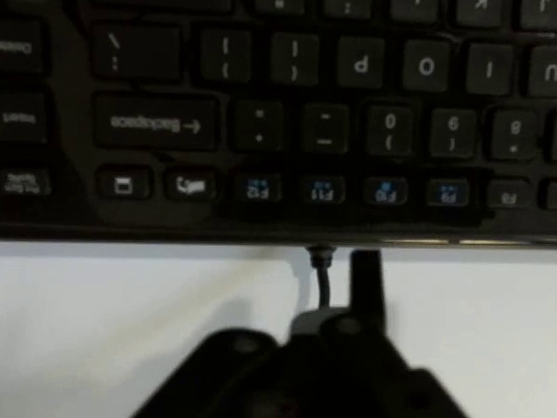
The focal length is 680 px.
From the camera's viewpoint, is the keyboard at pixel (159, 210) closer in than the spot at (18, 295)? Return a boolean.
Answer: True
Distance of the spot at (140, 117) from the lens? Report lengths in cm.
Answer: 19
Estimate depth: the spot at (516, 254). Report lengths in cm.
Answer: 23
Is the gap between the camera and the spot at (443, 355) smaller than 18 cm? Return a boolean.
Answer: False
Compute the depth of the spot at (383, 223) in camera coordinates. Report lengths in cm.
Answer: 20
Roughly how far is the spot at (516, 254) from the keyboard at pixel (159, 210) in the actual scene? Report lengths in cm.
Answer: 12
